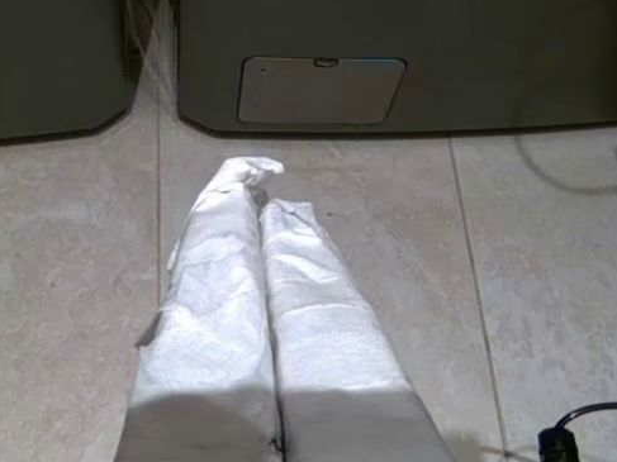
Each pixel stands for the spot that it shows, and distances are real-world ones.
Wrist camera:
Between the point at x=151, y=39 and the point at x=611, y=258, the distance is 0.605 metres.
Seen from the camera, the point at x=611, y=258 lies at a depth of 0.979 metres.
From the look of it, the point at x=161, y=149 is 0.977 metres from the camera.
